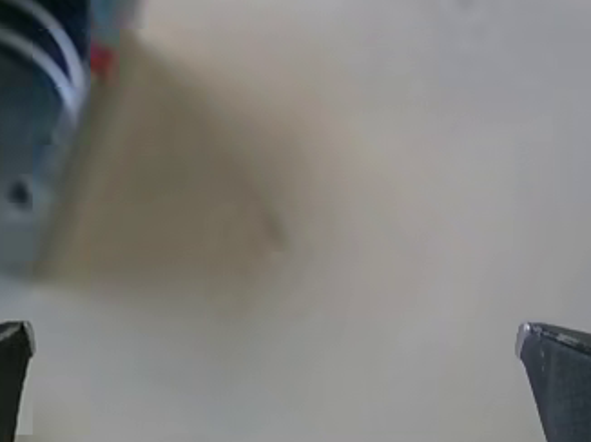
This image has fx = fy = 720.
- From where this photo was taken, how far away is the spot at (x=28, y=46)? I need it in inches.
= 6.6
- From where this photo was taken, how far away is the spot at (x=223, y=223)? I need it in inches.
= 6.6
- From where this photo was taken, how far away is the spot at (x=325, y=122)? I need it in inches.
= 7.4
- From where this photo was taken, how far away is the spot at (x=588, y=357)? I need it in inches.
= 3.5
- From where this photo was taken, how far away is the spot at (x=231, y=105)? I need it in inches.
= 7.1
